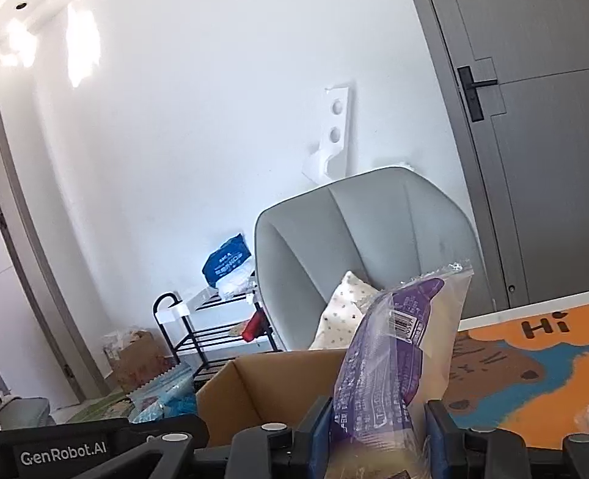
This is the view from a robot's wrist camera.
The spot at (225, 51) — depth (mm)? 1979 mm.
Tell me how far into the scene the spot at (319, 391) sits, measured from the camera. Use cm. 34.6 cm.
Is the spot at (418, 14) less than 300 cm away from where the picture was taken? Yes.
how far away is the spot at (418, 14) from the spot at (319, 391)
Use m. 1.741 m.
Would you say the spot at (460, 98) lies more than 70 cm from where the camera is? Yes.
